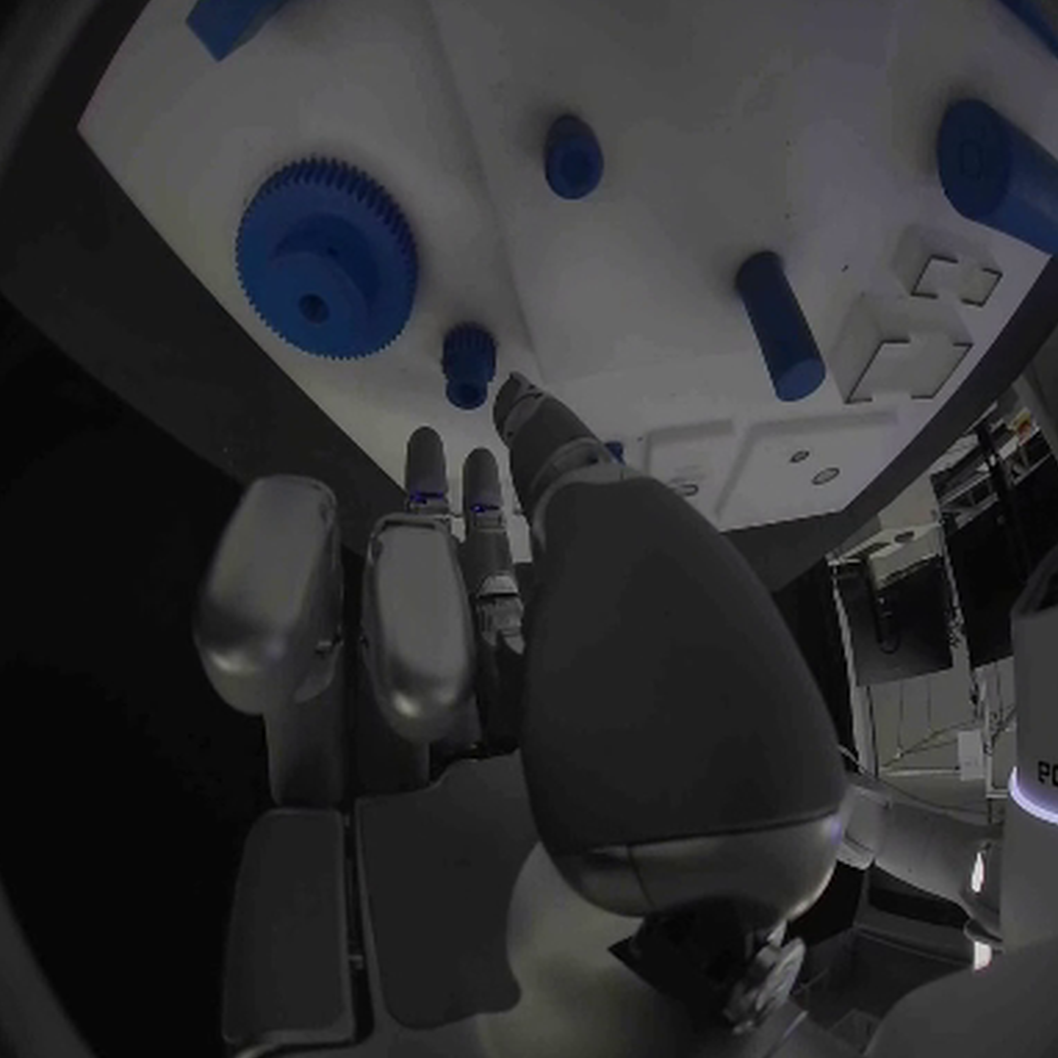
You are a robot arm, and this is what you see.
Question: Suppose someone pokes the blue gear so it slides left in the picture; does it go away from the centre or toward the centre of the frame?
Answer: Away from the centre

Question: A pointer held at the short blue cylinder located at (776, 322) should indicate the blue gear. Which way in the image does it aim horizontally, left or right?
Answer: Left

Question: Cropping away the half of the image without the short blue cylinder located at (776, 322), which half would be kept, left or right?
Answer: Right

